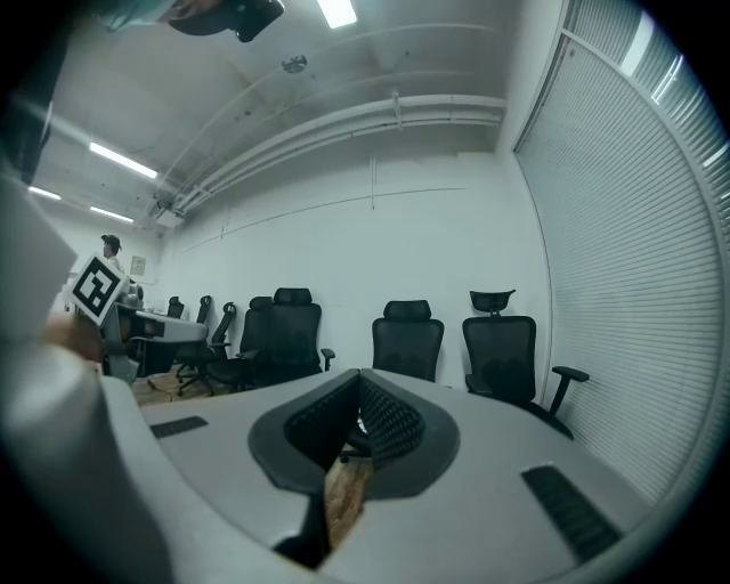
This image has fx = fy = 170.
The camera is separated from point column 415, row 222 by 1416mm.
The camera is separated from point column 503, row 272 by 1169mm.
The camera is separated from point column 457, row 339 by 1236mm.
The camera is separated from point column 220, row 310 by 2040mm.
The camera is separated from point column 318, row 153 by 1837mm.
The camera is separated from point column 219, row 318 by 2037mm.
